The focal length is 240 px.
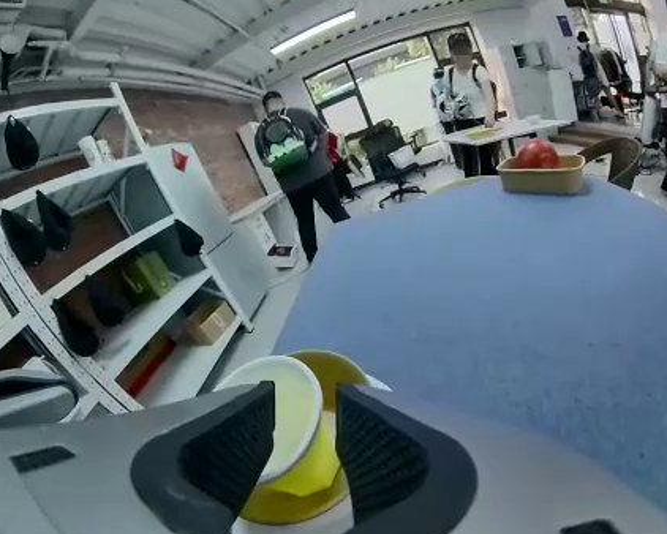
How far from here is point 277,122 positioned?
158.6 centimetres

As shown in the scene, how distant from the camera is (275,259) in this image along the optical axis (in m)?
2.531

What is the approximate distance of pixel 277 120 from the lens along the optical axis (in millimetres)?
1594

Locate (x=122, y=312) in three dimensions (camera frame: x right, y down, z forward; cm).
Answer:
(-96.6, 21.2, 84.6)

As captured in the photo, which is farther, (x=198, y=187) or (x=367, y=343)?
(x=198, y=187)

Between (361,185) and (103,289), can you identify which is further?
(361,185)

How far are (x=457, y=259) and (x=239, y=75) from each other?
184.32 inches

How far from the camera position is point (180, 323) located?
1678 mm

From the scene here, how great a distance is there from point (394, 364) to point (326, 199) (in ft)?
6.393

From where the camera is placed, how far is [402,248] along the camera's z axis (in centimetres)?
39.0

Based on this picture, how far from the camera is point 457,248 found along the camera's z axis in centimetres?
33.0

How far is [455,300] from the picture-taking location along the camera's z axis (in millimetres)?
246

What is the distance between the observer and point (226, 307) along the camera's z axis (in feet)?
5.230

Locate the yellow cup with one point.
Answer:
[286, 488]

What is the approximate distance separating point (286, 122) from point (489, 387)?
6.277ft

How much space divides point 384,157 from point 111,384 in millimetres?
3520

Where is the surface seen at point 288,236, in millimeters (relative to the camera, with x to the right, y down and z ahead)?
(-587, -406, 3073)

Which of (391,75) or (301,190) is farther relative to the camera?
(391,75)
